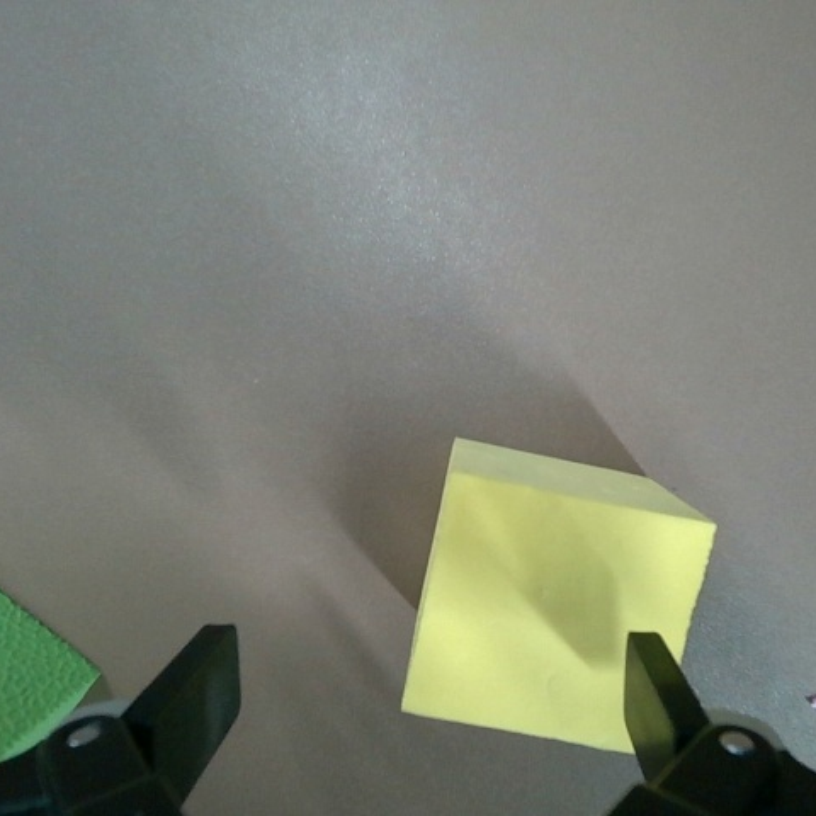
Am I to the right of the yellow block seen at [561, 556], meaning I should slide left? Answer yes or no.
no
